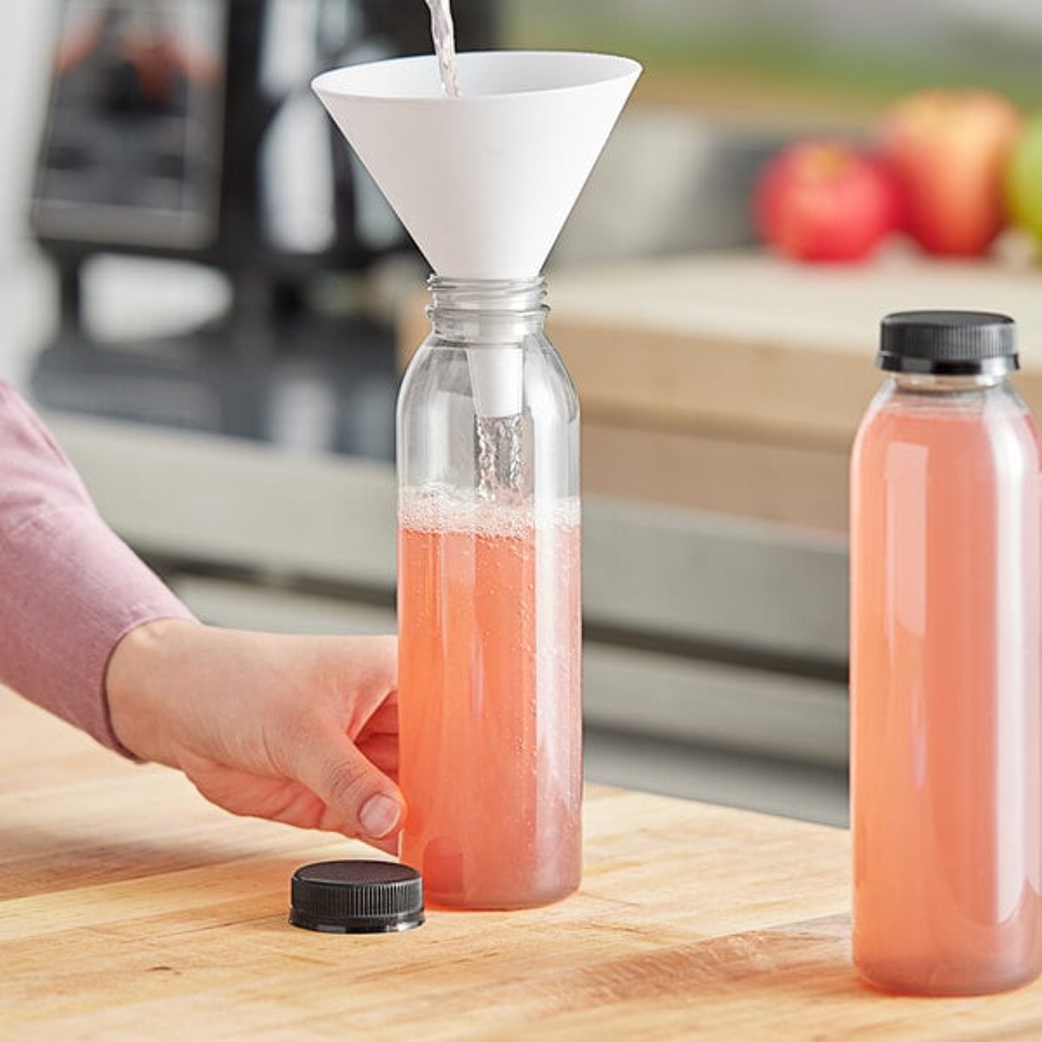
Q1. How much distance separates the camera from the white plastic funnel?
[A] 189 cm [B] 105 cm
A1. [B] 105 cm

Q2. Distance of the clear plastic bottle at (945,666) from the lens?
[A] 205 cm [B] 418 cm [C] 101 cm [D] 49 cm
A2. [C] 101 cm

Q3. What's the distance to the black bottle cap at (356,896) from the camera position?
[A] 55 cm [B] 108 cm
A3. [B] 108 cm

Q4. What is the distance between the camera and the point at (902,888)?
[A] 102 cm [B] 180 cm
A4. [A] 102 cm

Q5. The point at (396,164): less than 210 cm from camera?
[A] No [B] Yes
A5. [B] Yes

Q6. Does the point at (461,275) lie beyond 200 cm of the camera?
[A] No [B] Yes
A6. [A] No

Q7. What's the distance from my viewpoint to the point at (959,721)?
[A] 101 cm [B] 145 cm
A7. [A] 101 cm

